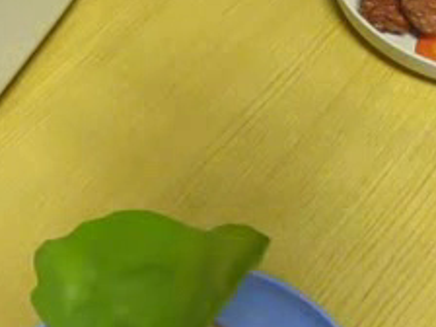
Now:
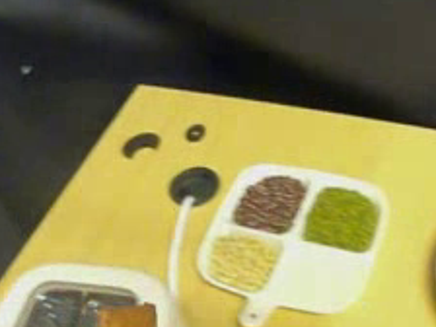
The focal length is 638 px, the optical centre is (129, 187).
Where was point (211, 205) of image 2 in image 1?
out of view
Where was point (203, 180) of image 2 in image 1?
out of view
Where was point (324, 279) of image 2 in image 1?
out of view
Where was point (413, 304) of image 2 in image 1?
out of view
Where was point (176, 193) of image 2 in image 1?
out of view
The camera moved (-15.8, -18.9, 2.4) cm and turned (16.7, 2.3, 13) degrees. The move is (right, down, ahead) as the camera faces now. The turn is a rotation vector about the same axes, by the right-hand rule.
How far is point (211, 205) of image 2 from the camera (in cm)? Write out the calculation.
Same point in image 1: out of view, so can't triangulate
Depth ≈ 65.3 cm
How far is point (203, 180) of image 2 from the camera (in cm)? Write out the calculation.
Same point in image 1: out of view, so can't triangulate
Depth ≈ 68.5 cm
